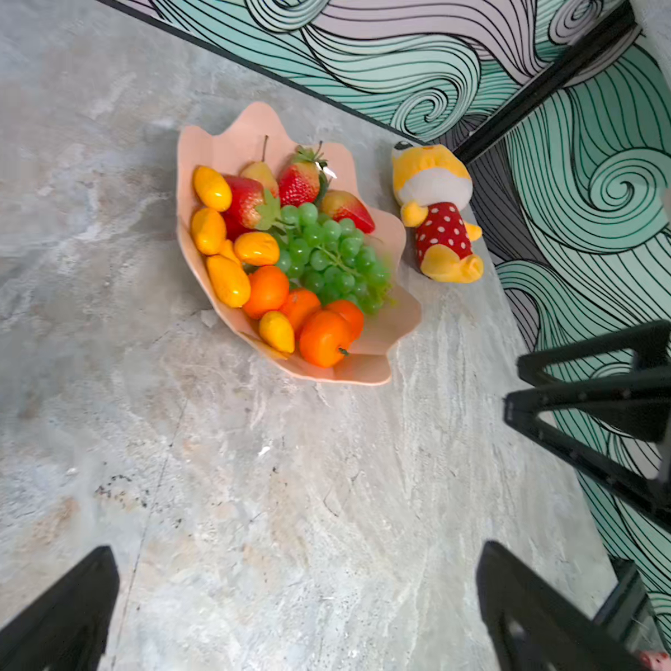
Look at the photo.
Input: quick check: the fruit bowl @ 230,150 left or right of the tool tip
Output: left
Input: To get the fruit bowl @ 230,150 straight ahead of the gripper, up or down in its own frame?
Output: up
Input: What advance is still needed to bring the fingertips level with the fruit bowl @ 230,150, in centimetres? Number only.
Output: 30.4
